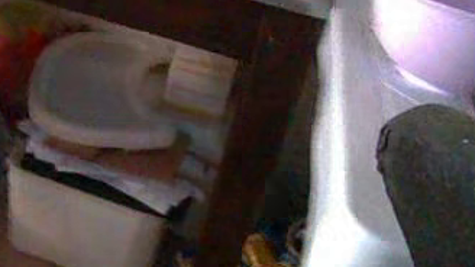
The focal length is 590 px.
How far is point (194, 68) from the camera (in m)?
1.178
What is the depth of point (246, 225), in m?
0.762
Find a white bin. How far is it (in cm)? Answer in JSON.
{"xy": [106, 240], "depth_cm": 107.4}
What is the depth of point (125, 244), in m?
1.064
